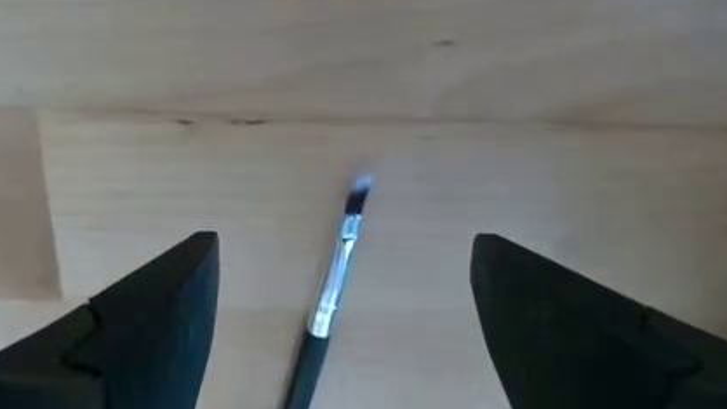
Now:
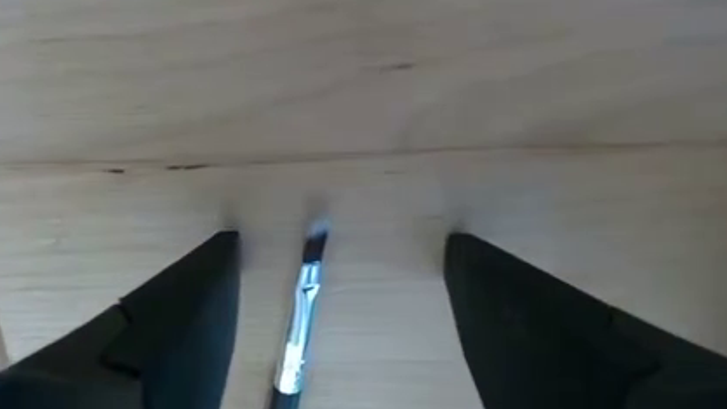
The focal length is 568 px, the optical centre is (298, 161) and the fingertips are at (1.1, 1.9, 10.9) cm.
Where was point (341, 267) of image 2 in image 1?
[378, 220]
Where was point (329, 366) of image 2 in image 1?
[360, 308]
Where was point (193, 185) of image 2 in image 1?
[251, 138]
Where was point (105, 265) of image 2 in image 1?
[165, 209]
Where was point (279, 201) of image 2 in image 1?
[325, 157]
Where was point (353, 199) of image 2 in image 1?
[393, 158]
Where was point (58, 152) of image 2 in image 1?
[126, 101]
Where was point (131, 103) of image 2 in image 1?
[193, 61]
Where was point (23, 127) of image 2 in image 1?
[94, 78]
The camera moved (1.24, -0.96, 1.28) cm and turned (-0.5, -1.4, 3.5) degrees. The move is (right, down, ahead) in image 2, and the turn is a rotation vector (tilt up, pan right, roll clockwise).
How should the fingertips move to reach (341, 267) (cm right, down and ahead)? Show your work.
Same point in image 1: (378, 220)
Lens distortion: small
Corrected for the turn = (378, 220) rotated by (0.5, 1.4, -3.5) degrees = (395, 210)
Shift in y = 210 - 267 = -57 px
Pixels from centre = 210 - 161 = 49 px
Depth = (focal length * move down - pixels from centre * move ahead) / shift = (568 * (-0.96) - 49 * 1.28) / (-57) = (-545.28 - 62.72) / (-57) = -608 / (-57) = 10.7 cm
Right of the camera = (x - centre x) * depth / focal length = (341 - 298) * 10.7 / 568 = 0.8 cm
Down from the camera = (y - centre y) * depth / focal length = (267 - 161) * 10.7 / 568 = 2.0 cm
Offset = (right, down, depth) - fingertips = (0.8, 2.0, 10.7) - (1.1, 1.9, 10.9) = (-0.3, 0.1, -0.2) cm
Between the fingers? yes
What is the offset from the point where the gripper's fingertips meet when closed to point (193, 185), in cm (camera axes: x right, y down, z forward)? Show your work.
Same point in image 1: (251, 138)
Lens distortion: small
Corrected for the turn = (251, 138) rotated by (0.5, 1.4, -3.5) degrees = (263, 136)
Shift in x = 263 - 193 = 70 px
Pixels from centre = 263 - 298 = -35 px
Depth = (focal length * move right - pixels from centre * move ahead) / shift = (568 * 1.24 - (-35) * 1.28) / 70 = (704.32 - (-44.8)) / 70 = 749.12 / 70 = 10.7 cm
Right of the camera = (x - centre x) * depth / focal length = (193 - 298) * 10.7 / 568 = -2.0 cm
Down from the camera = (y - centre y) * depth / focal length = (185 - 161) * 10.7 / 568 = 0.5 cm
Offset = (right, down, depth) - fingertips = (-2.0, 0.5, 10.7) - (1.1, 1.9, 10.9) = (-3.1, -1.4, -0.2) cm
Between the fingers? maybe
